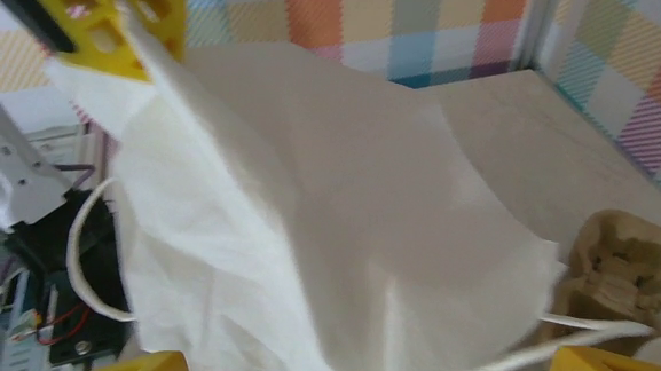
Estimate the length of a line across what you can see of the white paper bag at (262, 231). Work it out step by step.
Real size ≈ 15.2 cm
Endpoints: (130, 301), (450, 133)
Apparent size = √((450 - 130)² + (301 - 133)²) = 361 px
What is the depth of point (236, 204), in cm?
16.1
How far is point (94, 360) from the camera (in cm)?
46.4
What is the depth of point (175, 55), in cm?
17.1
